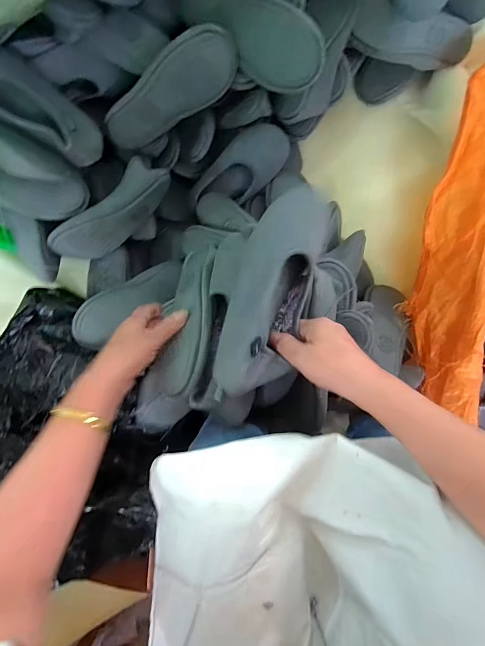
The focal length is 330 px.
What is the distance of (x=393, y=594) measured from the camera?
297mm

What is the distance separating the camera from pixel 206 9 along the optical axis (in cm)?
47.9

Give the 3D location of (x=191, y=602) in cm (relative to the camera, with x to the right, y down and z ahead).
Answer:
(-4.4, 23.9, 29.5)

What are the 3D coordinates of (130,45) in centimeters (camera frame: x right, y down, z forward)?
(-17.7, -43.9, 51.5)

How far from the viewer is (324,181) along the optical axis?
765 mm

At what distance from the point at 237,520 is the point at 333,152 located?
0.752 meters

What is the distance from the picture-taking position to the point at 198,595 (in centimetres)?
29.4

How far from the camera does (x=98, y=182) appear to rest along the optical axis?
23.73 inches

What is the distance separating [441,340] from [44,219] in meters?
0.695

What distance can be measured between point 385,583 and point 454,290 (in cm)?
45.1

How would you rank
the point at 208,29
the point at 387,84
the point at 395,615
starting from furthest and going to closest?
the point at 387,84, the point at 208,29, the point at 395,615

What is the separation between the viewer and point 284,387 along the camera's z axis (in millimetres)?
420

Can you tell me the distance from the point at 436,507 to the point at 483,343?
33.8 centimetres

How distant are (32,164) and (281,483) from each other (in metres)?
0.537

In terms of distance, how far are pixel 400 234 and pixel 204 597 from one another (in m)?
0.703

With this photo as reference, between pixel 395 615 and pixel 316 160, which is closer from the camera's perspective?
pixel 395 615

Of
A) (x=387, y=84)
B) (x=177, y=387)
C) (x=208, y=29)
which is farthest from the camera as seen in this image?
(x=387, y=84)

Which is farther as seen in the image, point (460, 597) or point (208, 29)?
point (208, 29)

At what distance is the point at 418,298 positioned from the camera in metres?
0.598

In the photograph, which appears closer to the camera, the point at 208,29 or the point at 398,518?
the point at 398,518

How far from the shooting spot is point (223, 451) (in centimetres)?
31.5

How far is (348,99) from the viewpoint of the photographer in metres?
0.715

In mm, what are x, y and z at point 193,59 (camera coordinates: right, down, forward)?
(-73, -392, 484)
